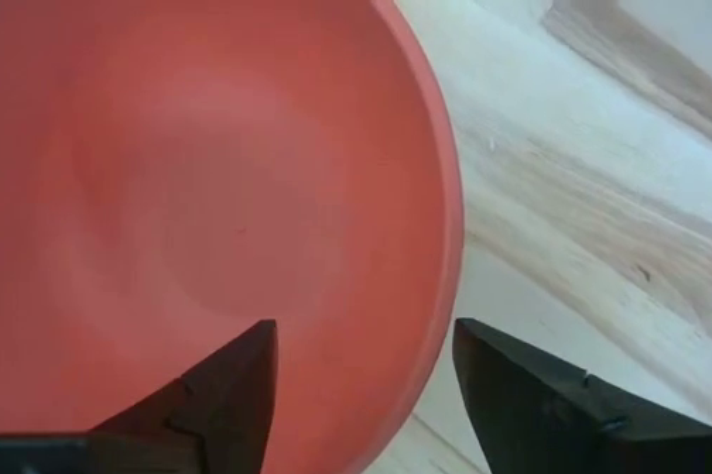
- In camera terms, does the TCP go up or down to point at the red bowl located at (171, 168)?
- The gripper should go up.
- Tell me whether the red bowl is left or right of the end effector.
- I'd say left.
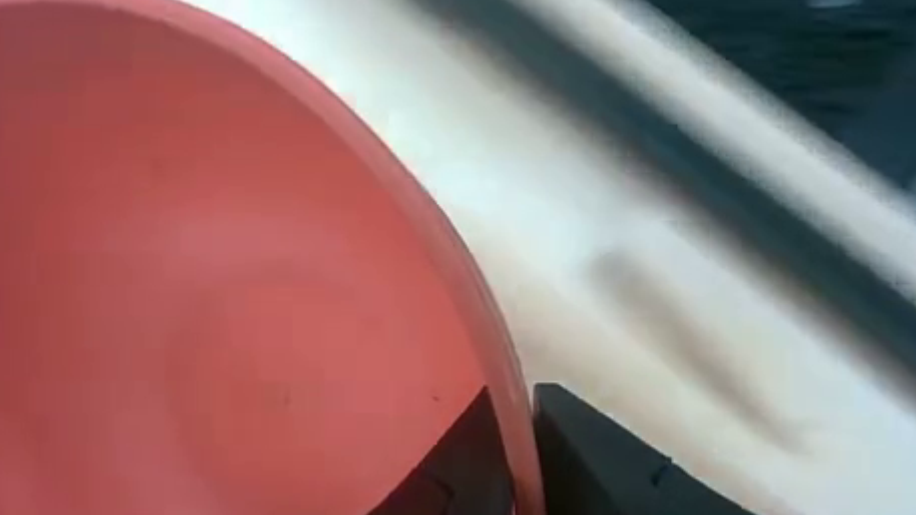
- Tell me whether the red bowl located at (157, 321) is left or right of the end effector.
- I'd say left.
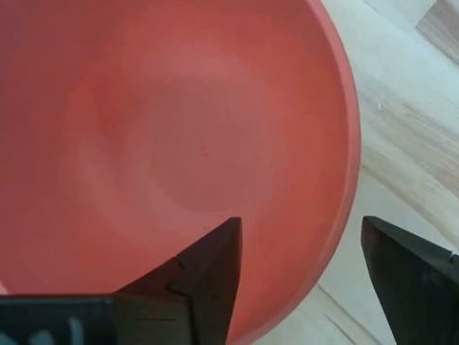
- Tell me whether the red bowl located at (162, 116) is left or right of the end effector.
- I'd say left.
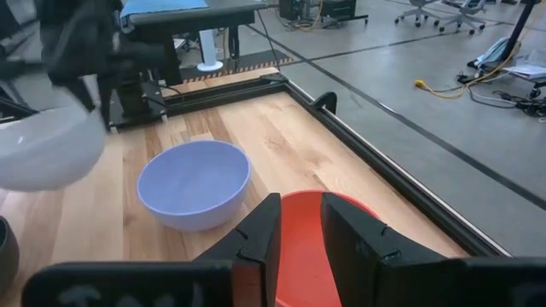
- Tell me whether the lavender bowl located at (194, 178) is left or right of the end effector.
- I'd say left.
